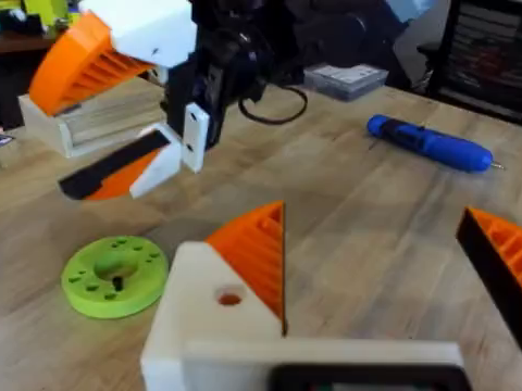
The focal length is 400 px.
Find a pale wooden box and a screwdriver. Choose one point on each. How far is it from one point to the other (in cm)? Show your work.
Pale wooden box: at (103, 124), depth ~ 58.3 cm
Screwdriver: at (463, 155), depth ~ 62.2 cm
Gap across the image ~ 54.9 cm
Depth gap = 62.2 - 58.3 = 3.9 cm
Total distance = sqrt(gap across the image**2 + depth gap**2) = sqrt(54.9**2 + 3.9**2) = 55.0 cm
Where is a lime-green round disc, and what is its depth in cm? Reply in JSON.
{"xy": [115, 270], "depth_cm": 38.3}
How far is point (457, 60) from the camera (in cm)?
181.4
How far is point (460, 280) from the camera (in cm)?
43.6
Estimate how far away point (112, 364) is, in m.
0.309
